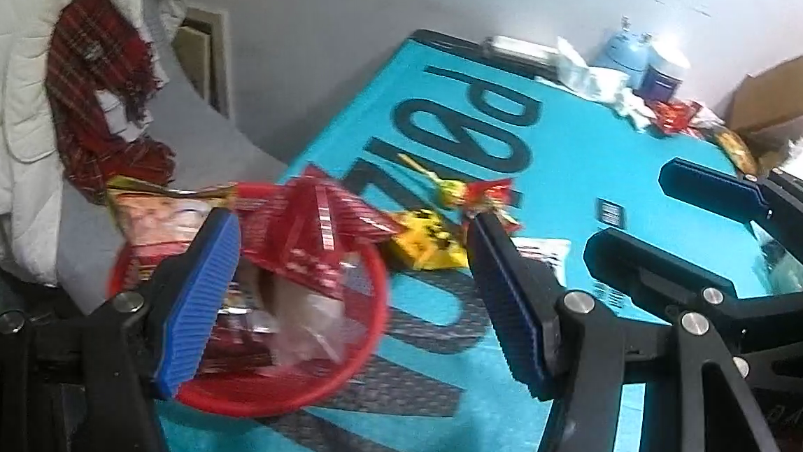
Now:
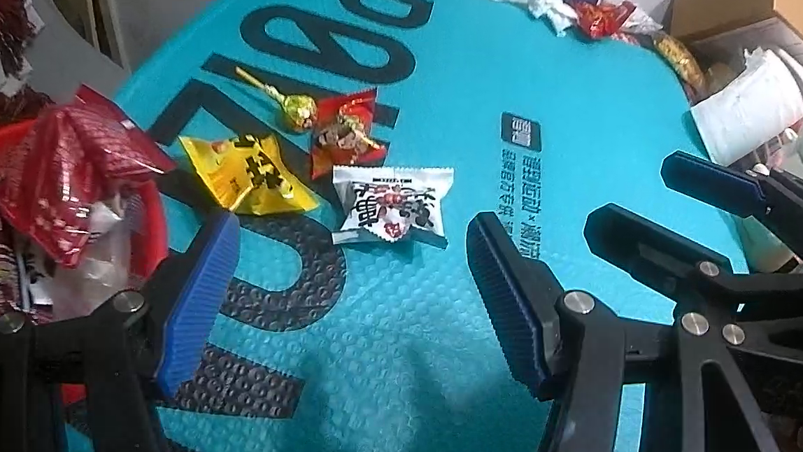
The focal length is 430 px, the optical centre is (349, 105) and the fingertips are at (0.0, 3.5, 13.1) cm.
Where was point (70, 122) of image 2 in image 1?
[328, 193]
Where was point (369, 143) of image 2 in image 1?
[508, 219]
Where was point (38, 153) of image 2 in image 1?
[289, 213]
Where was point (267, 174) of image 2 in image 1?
[442, 239]
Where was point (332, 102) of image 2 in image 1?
[477, 186]
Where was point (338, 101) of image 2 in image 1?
[481, 186]
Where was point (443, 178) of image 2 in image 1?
[562, 246]
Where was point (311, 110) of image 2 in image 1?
[463, 191]
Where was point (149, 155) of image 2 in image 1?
[388, 222]
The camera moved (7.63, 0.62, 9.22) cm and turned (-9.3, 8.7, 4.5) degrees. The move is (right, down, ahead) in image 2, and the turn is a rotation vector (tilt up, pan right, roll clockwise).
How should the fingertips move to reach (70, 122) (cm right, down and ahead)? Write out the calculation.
In image 1: (328, 193)
Lens distortion: too large to triangulate
Estimated depth: about 16.3 cm
Right of the camera: about -12.4 cm
Down from the camera: about 0.7 cm
Offset = (right, down, depth) - fingertips = (-12.4, 0.7, 16.3) - (0.0, 3.5, 13.1) = (-12.4, -2.8, 3.2) cm
Between the fingers? no
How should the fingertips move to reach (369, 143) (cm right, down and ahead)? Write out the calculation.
In image 1: (508, 219)
Lens distortion: too large to triangulate
Estimated depth: about 28.5 cm
Right of the camera = (x - centre x) * depth / focal length = (369 - 349) * 28.5 / 430 = 1.3 cm
Down from the camera = (y - centre y) * depth / focal length = (143 - 105) * 28.5 / 430 = 2.5 cm
Offset = (right, down, depth) - fingertips = (1.3, 2.5, 28.5) - (0.0, 3.5, 13.1) = (1.3, -1.0, 15.4) cm
Between the fingers? no
